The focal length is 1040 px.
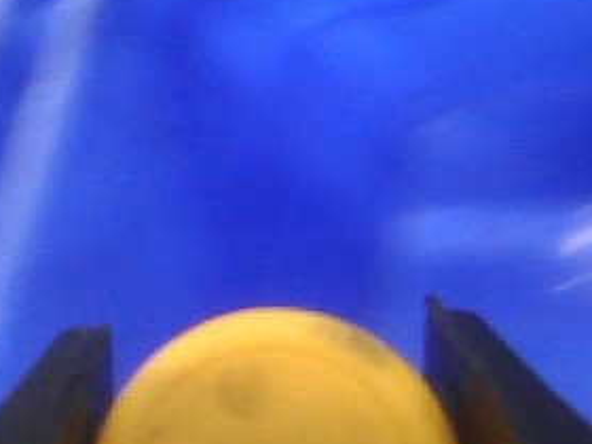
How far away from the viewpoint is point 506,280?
368 mm

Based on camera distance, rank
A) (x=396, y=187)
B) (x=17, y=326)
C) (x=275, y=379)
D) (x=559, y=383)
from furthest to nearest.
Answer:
(x=396, y=187) > (x=559, y=383) > (x=17, y=326) > (x=275, y=379)

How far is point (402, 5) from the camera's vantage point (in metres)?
0.333

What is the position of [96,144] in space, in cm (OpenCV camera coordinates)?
(-5.7, -2.2, 29.5)

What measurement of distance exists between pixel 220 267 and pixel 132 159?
1.88 inches

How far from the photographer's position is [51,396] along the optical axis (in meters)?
0.096

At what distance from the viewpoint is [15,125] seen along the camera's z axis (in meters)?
0.340

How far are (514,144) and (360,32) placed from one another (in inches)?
2.86

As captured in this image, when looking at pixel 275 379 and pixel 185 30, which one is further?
pixel 185 30

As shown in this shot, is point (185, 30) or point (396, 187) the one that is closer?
point (185, 30)

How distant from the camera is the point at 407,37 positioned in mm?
353

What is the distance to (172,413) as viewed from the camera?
104mm

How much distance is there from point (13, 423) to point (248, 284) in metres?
0.246

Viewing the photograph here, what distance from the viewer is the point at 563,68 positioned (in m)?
0.355

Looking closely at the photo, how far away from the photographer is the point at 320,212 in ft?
1.199

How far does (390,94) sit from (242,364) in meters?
0.289

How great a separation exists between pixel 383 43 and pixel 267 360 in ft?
0.880

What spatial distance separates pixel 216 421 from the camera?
4.07 inches

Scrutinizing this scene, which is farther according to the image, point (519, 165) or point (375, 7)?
point (519, 165)

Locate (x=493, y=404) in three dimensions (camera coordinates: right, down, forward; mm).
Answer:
(17, 16, 94)

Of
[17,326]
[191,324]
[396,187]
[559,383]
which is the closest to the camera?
[17,326]

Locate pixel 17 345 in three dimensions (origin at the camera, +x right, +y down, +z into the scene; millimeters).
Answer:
(-73, 32, 275)

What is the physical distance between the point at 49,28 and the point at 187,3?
0.061 meters
